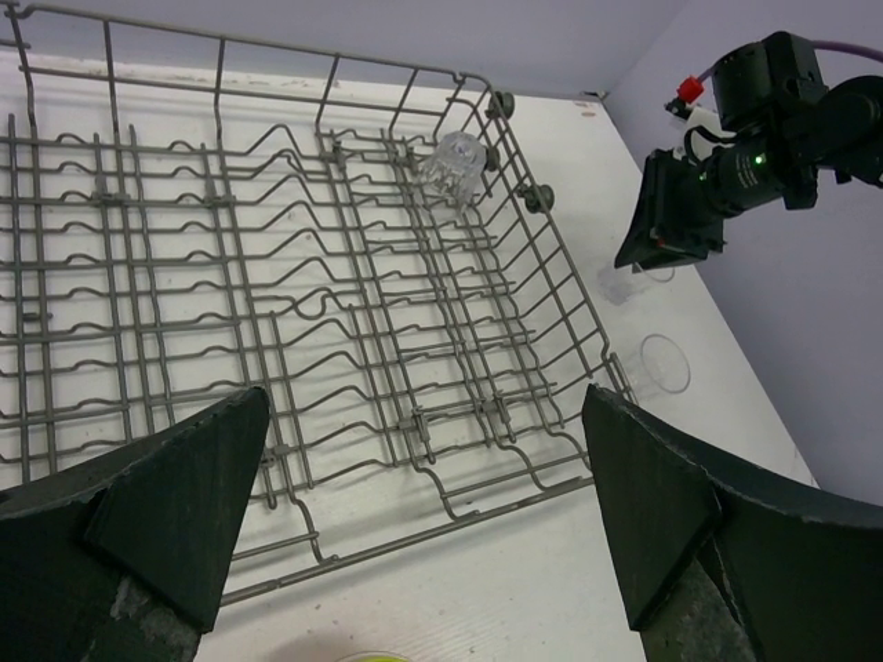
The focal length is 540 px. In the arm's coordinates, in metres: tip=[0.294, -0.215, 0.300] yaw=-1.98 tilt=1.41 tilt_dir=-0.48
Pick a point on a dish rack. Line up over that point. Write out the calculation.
Dish rack: pixel (218, 228)
Going straight down, the gripper lands at: (266, 568)
Error right in the image: about -0.089 m
Error up in the image: about 0.265 m
Image right, in the arm's axes = (cos(yaw), sin(yaw)) = (cos(-1.98), sin(-1.98)) = (-0.398, -0.917)
Image up, in the arm's axes = (-sin(yaw), cos(yaw)) = (0.917, -0.398)
Move = error right * image right + error up * image up = -0.089 * (-0.398, -0.917) + 0.265 * (0.917, -0.398) = (0.278, -0.024) m
Goal = tip + move = (0.294, -0.215) + (0.278, -0.024) = (0.572, -0.239) m
Distance to move = sqrt(0.278^2 + (-0.024)^2) = 0.279 m
Lined up before moving (within 0.02 m)? 0.279 >= 0.02, so no
